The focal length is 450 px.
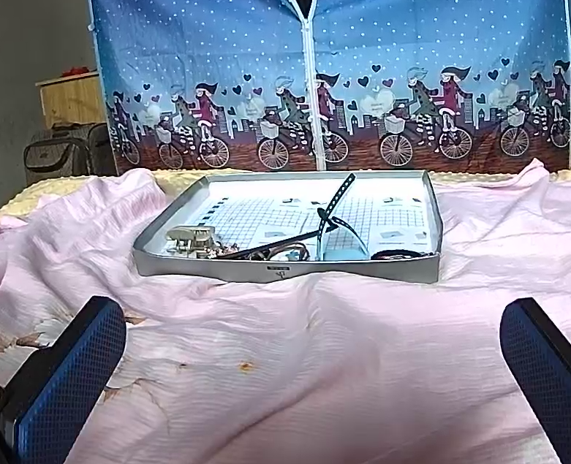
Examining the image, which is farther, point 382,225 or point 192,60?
point 192,60

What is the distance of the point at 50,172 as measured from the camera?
1457mm

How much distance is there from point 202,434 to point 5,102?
2.630 meters

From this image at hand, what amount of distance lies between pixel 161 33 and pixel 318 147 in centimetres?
61.3

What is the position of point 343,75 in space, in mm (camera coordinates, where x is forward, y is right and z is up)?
(1179, 160, 429)

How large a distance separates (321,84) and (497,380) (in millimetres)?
1062

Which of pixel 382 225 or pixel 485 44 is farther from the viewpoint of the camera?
pixel 485 44

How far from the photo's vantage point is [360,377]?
303 millimetres

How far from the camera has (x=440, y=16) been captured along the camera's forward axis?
3.437 ft

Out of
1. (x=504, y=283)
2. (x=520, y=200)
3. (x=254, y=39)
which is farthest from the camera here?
(x=254, y=39)

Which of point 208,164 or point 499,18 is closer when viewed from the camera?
point 499,18

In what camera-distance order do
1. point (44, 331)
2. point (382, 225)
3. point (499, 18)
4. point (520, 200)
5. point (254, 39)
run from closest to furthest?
point (44, 331), point (520, 200), point (382, 225), point (499, 18), point (254, 39)

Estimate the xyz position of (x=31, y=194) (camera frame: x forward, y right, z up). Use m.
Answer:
(0.819, -0.525, 0.062)

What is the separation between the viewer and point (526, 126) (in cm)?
113.0

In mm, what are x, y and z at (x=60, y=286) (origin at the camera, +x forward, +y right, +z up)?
(442, -243, -64)

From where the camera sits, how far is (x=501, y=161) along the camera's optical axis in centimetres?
118.2

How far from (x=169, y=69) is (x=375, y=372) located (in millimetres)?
1250

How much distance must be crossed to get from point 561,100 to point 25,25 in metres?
2.817

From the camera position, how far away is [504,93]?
109.4 cm

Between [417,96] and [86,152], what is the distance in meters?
1.143

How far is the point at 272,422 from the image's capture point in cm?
26.2

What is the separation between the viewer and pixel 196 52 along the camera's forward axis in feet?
4.167

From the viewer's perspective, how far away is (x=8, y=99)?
219.0cm
